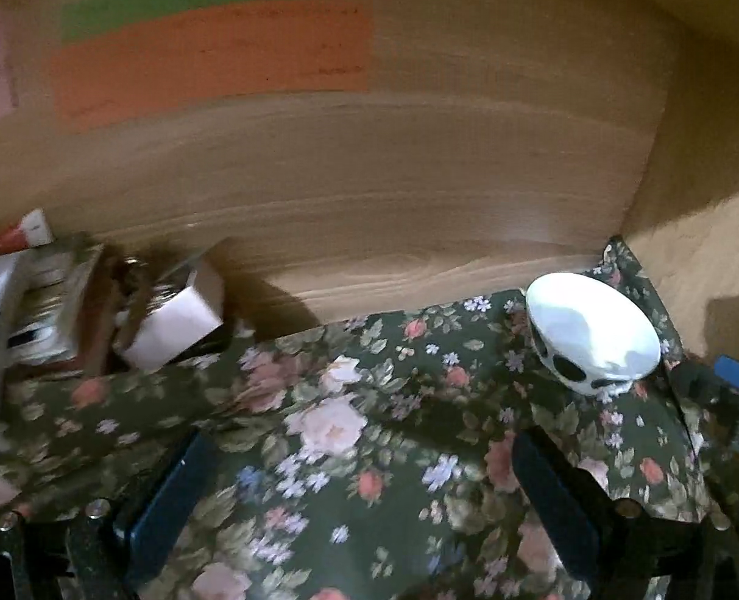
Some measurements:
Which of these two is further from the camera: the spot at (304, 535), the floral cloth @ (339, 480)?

The floral cloth @ (339, 480).

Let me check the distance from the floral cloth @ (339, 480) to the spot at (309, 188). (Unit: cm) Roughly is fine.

20 cm.

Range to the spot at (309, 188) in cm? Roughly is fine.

25 cm.

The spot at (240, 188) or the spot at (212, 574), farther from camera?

The spot at (240, 188).

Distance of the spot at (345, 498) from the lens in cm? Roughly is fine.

21 cm.

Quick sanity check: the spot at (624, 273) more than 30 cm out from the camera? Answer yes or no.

Yes.

